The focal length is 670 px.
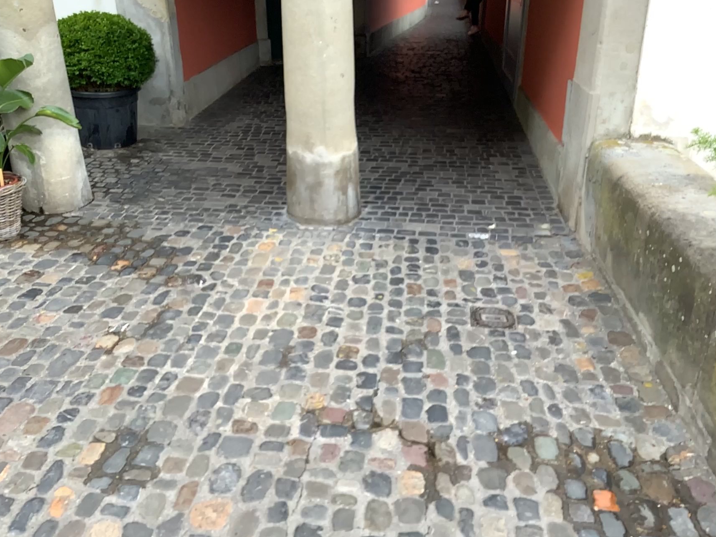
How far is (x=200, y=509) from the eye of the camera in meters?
1.99

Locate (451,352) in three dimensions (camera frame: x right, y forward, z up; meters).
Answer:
(0.39, 2.80, -0.35)

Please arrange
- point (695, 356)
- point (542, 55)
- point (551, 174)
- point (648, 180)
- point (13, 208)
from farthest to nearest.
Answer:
point (542, 55) > point (551, 174) > point (13, 208) > point (648, 180) > point (695, 356)

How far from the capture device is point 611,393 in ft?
8.32

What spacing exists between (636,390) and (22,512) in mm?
2126

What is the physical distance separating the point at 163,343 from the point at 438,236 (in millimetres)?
1717

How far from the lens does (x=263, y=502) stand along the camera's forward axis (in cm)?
202

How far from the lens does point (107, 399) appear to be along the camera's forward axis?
2.46 m

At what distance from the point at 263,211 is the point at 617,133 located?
81.4 inches

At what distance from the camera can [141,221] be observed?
4018 mm

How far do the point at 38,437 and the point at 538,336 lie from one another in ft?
6.54

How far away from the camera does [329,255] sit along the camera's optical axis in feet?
11.8

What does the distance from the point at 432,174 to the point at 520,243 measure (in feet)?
3.80

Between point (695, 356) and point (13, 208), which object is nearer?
point (695, 356)

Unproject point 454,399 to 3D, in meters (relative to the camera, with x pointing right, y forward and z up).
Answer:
(0.36, 2.51, -0.49)

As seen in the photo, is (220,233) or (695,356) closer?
(695,356)

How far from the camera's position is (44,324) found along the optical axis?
2929mm

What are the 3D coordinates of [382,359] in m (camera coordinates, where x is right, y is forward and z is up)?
(0.10, 2.74, -0.37)

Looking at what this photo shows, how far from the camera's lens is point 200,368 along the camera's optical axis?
265 cm

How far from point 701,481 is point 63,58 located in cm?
396

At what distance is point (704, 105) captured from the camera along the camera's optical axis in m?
3.47

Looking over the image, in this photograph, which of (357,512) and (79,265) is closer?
(357,512)

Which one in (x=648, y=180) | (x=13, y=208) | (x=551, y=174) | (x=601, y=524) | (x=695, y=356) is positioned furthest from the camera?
(x=551, y=174)
